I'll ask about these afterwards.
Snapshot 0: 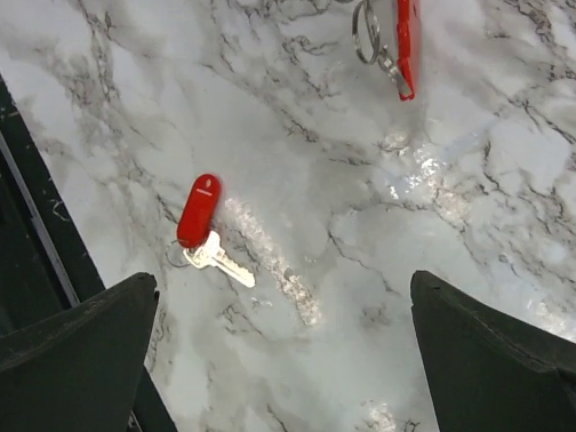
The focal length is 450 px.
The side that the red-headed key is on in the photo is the left.
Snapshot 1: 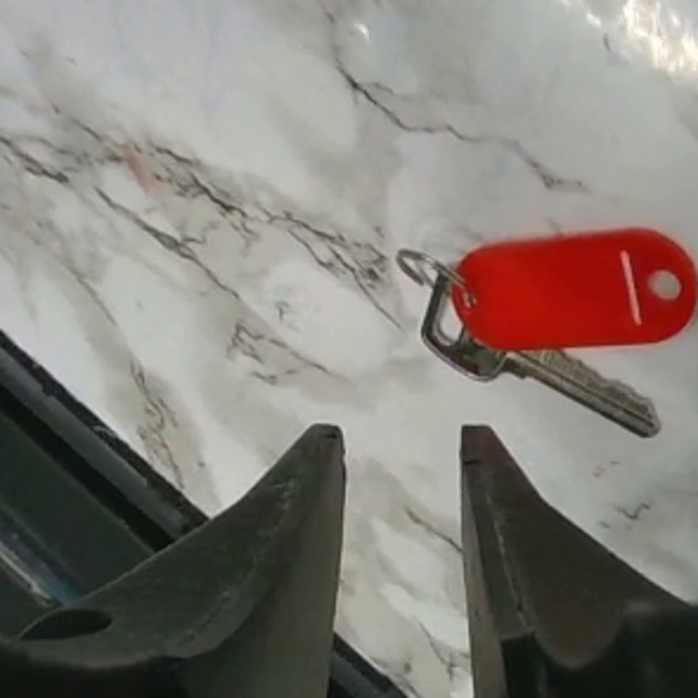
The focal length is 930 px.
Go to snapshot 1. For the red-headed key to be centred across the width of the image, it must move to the left.
